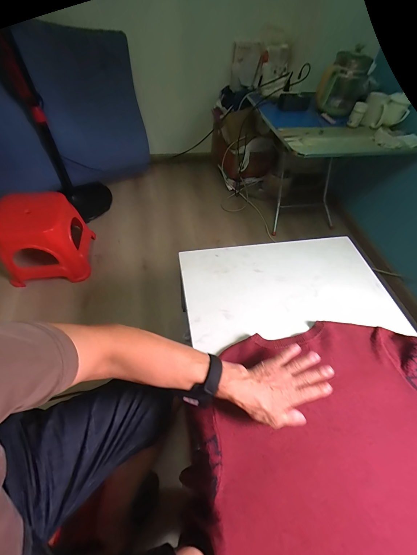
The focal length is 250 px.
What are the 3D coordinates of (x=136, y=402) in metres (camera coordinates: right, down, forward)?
(-0.137, 0.240, 0.471)

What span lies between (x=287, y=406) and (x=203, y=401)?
137mm

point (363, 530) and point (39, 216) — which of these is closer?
point (363, 530)

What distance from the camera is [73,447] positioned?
0.416 m

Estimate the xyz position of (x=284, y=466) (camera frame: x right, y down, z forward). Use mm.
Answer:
(120, 300, 390)

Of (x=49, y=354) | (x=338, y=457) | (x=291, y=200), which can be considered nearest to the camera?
(x=49, y=354)

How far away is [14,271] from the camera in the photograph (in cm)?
96.5

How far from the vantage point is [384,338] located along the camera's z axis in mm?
517

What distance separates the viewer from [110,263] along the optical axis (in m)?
1.137

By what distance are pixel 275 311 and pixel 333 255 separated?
267 mm

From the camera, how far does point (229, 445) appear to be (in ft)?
1.306

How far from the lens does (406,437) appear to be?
421mm

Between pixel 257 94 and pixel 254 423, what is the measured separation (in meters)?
1.323

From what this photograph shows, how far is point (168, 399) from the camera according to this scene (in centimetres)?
48.9

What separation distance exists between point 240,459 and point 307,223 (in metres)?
1.266

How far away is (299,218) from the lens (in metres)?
1.372

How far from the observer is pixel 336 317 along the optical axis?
0.550m

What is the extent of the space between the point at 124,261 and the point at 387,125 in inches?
49.56

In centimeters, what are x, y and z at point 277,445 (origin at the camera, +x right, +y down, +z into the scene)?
(11.4, 27.7, 40.6)

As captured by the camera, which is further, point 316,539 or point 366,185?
point 366,185

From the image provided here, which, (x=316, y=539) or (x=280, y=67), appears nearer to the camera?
(x=316, y=539)

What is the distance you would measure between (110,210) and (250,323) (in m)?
1.225

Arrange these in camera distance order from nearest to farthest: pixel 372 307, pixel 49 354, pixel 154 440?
pixel 49 354
pixel 154 440
pixel 372 307
